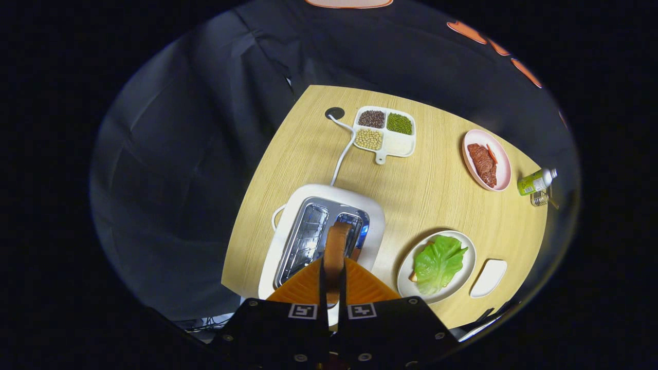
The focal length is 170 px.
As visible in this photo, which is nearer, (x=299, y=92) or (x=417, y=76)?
(x=417, y=76)

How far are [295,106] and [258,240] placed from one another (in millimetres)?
468

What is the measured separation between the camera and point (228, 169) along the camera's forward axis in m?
0.665

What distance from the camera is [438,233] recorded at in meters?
0.286

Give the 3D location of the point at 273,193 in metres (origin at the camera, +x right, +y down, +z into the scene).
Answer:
(-0.145, 0.006, 0.383)

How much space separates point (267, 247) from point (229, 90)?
0.688 meters

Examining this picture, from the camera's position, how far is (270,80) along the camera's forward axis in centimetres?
55.2

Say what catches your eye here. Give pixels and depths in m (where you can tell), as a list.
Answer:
- plate (462,278): 0.262 m
- toaster (324,231)
- leafy greens (438,262): 0.271 m

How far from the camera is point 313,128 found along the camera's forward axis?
43.1 cm

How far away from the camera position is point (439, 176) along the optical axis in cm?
35.3

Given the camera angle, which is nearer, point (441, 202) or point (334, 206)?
point (334, 206)

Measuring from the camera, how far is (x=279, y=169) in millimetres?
401

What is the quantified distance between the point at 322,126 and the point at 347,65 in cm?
39.8

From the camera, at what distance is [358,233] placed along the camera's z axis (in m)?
0.181

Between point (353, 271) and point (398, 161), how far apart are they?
13.12 inches

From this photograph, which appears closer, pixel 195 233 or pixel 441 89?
pixel 441 89

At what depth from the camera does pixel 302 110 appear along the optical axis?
1.521ft

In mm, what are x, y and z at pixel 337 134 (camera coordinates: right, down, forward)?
(10, -169, 415)
